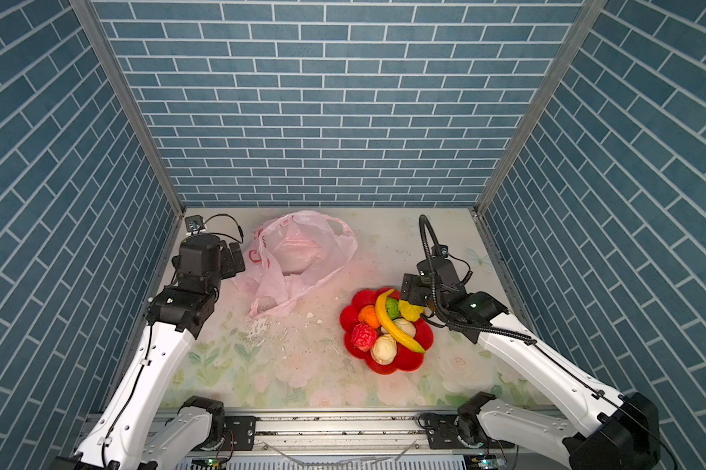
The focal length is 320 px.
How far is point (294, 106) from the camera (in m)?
0.95
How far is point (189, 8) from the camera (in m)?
0.76
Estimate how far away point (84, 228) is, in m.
0.76
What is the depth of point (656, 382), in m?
0.62
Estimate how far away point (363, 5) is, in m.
0.75
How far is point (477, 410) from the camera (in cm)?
65.1
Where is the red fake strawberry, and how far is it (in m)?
(363, 335), 0.833 m
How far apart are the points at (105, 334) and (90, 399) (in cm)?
15.4
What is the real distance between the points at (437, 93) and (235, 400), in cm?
100.7
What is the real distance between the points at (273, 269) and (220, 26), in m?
0.64
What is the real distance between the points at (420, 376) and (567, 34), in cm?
96.1
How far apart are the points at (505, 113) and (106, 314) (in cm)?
129.0
